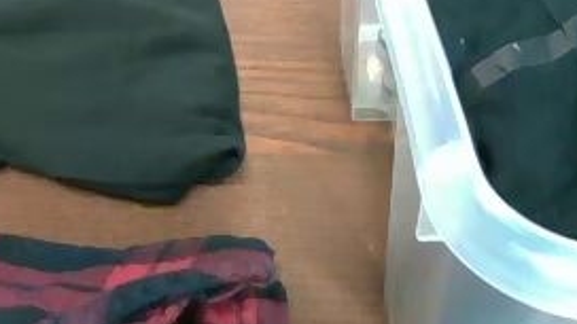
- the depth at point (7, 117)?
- It's about 27.6 cm away.
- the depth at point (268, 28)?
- It's about 38.8 cm away.
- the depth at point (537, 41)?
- It's about 24.2 cm away.
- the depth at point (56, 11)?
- It's about 29.7 cm away.
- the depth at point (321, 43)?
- It's about 38.0 cm away.
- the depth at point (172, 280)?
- It's about 21.3 cm away.
